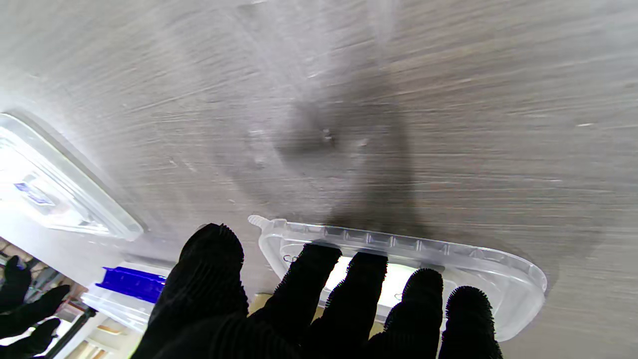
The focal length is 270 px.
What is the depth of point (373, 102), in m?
0.100
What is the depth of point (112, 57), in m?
0.128
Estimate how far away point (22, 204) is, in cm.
33.6
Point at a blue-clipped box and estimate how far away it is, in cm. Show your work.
Location: (126, 288)
Edges: (126, 295), (134, 270)
Apparent size = sqrt((134 - 126)**2 + (295 - 270)**2) = 26 px
Actual size ~ 3.1 cm
Depth = focal length * actual size / apparent size = 270 * 3.1 / 26 = 32.2 cm
